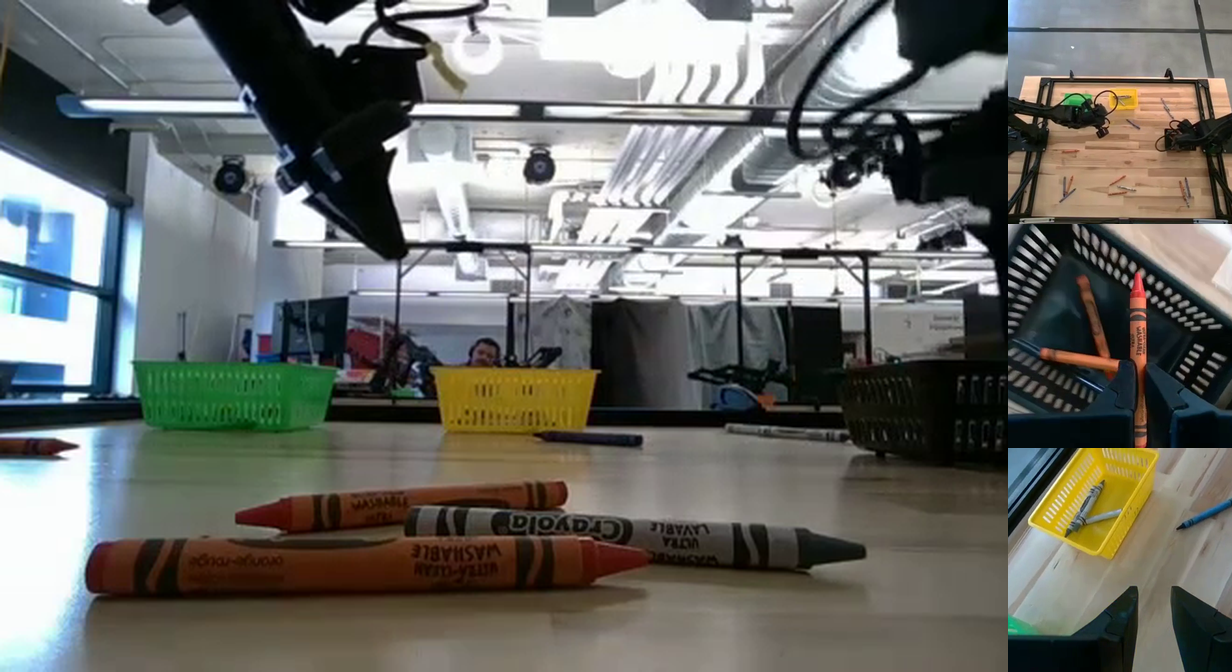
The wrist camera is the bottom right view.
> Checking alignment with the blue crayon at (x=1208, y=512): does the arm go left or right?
Right.
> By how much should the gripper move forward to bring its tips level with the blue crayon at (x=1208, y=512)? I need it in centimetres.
17.3 cm.
